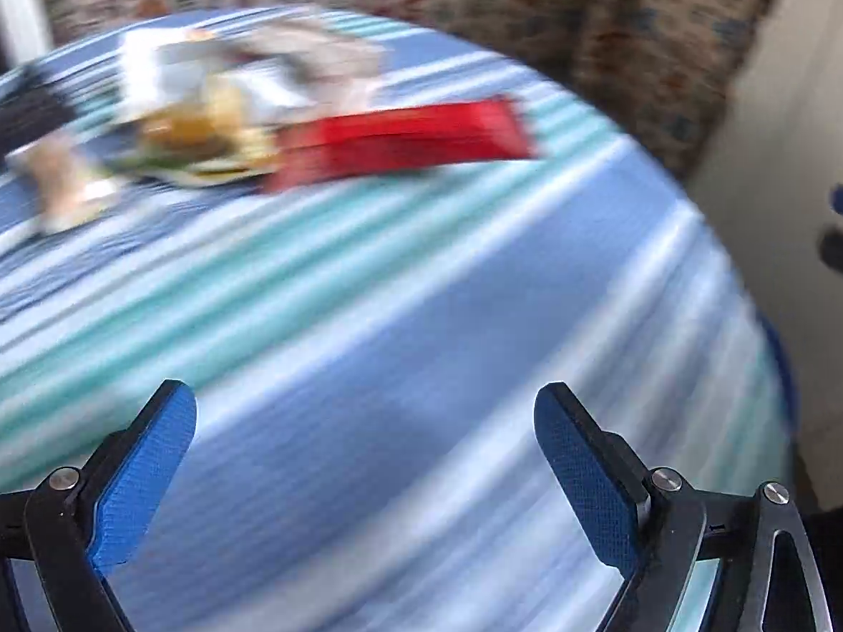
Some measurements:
The red bag less wide than 10 millimetres?
no

Tell me how far into the scene the red bag sits, measured from the camera. [millimetres]
189

Please estimate how far the striped cloth located at (364,541) lies from the red bag located at (475,131). [millimetres]
169

